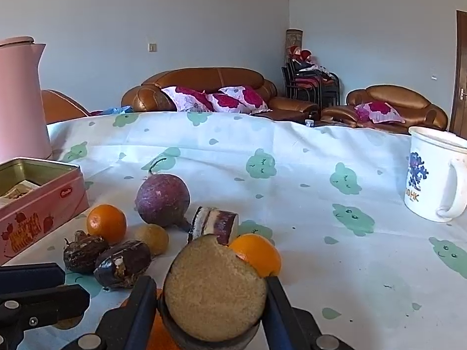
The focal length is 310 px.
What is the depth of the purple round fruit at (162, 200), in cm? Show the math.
Actual span: about 4.9 cm
Edges: (135, 199), (189, 201)
Span in the image = sqrt((189 - 135)^2 + (201 - 199)^2) = 54 px
Distance from the camera = focal length * actual span / span in the image = 310 * 4.9 / 54 = 28.1 cm
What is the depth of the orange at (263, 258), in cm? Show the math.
Actual span: about 3.8 cm
Edges: (239, 236), (279, 272)
Span in the image = sqrt((279 - 239)^2 + (272 - 236)^2) = 54 px
Distance from the camera = focal length * actual span / span in the image = 310 * 3.8 / 54 = 21.8 cm
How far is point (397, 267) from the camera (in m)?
0.219
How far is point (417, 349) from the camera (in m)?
0.142
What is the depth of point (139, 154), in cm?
47.1
